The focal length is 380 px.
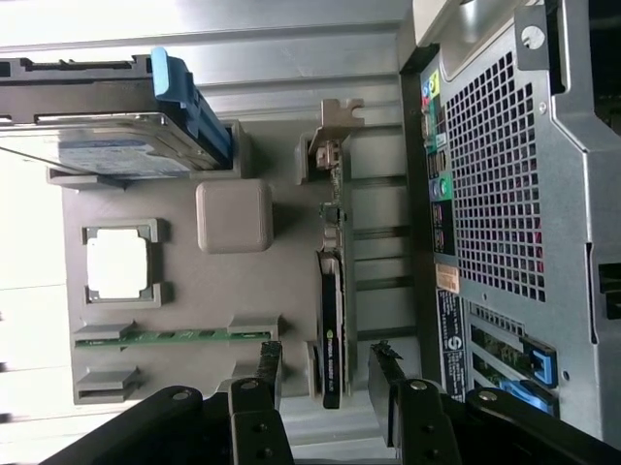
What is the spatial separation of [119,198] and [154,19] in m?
0.140

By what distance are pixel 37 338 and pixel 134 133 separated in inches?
9.10

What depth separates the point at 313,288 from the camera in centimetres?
29.3

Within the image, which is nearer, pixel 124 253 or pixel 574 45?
pixel 574 45

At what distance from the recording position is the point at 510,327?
0.188 m

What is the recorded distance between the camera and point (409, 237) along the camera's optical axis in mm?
297

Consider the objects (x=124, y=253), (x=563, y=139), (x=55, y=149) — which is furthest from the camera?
(x=124, y=253)

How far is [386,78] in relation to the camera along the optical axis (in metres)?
0.295

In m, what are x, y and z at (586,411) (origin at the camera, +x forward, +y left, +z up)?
(0.138, -0.101, -0.064)

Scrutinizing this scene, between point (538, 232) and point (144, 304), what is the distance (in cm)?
25.1

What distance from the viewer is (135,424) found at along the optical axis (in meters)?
0.083

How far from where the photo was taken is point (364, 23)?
0.294m

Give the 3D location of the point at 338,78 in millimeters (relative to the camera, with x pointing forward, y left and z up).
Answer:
(294, -22, 122)

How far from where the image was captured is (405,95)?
0.913ft

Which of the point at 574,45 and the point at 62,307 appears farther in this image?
the point at 62,307

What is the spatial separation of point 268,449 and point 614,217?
0.135 metres

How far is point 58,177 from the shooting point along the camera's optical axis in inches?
9.68

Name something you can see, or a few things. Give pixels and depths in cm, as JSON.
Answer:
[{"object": "pc case", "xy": [505, 193], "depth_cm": 18.3}, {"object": "grey holder", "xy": [232, 281], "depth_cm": 29.1}, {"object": "gpu", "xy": [330, 291], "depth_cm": 21.6}]
